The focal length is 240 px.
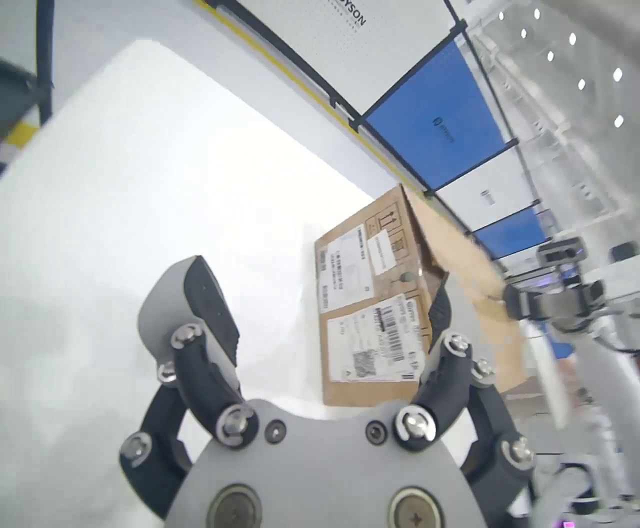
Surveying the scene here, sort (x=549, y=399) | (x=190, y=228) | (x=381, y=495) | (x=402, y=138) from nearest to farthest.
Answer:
(x=381, y=495)
(x=190, y=228)
(x=549, y=399)
(x=402, y=138)

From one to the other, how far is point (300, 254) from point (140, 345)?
22.3 centimetres

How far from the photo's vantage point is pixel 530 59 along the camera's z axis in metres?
3.55

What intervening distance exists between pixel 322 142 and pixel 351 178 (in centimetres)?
37.0

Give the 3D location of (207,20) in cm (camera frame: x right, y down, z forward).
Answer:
(-77.8, -160.2, 144.2)

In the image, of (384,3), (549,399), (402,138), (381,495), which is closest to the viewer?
(381,495)

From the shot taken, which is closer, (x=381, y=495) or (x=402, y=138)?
(x=381, y=495)

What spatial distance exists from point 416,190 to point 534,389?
2401 millimetres

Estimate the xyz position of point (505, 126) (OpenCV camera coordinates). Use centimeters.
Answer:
(192.5, -148.3, 243.8)

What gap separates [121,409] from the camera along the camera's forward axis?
171 millimetres

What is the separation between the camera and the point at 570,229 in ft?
12.95

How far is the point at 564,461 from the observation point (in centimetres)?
129.2

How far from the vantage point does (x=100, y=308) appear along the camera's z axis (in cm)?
18.5

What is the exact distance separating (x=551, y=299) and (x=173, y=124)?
606 millimetres

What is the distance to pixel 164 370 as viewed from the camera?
0.08 meters

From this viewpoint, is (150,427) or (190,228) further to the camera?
(190,228)

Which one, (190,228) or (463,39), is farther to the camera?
(463,39)

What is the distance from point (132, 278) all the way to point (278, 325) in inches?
6.15

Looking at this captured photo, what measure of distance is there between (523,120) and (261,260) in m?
5.56

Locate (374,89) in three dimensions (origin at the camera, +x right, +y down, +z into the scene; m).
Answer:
(0.448, -1.607, 2.138)

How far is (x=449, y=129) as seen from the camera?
2.48m

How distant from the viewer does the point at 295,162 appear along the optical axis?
0.43 meters

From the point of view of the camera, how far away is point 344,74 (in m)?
2.02
